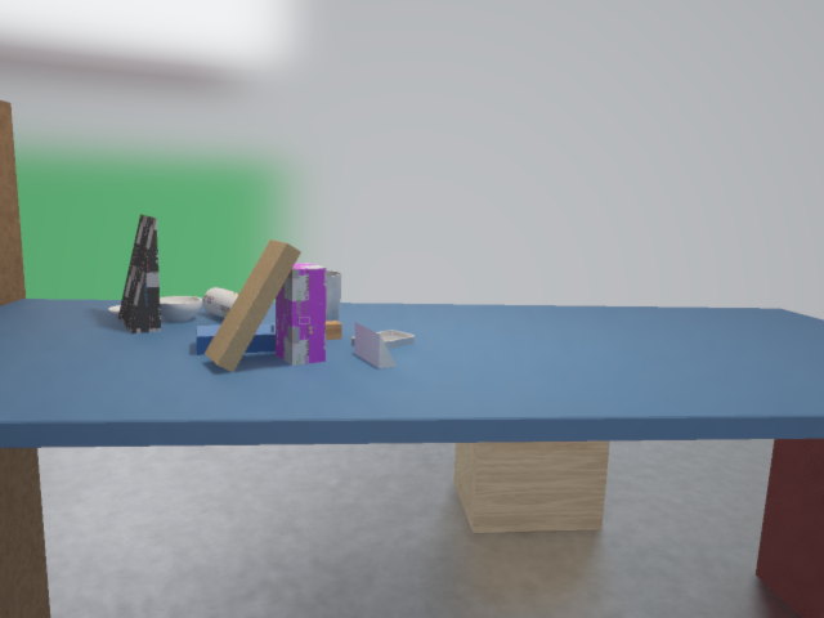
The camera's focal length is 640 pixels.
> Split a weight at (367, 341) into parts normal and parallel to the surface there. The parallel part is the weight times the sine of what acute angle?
90 degrees
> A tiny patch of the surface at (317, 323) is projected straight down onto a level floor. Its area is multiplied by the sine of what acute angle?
0 degrees
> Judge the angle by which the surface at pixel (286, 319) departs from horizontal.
90 degrees
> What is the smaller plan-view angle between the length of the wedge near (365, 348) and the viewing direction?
28 degrees
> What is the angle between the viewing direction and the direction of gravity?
80 degrees
